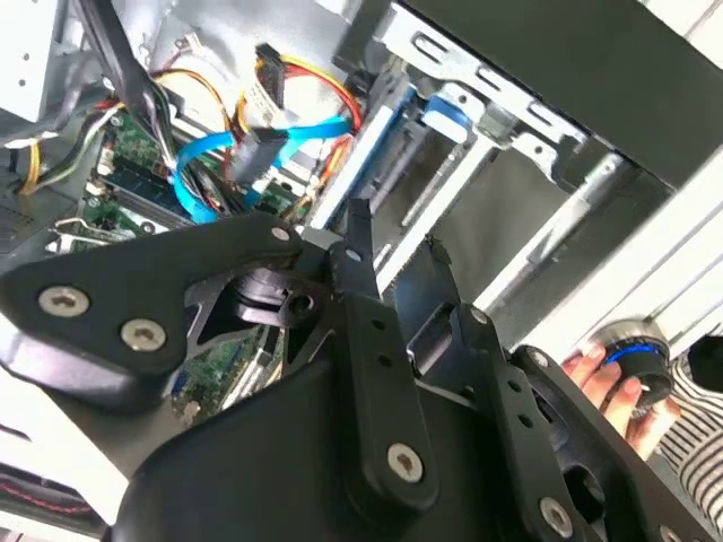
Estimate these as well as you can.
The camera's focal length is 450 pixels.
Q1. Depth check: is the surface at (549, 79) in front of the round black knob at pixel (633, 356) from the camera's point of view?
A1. yes

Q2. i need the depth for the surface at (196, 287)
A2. about 8.2 cm

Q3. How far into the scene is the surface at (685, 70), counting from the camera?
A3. about 14.1 cm

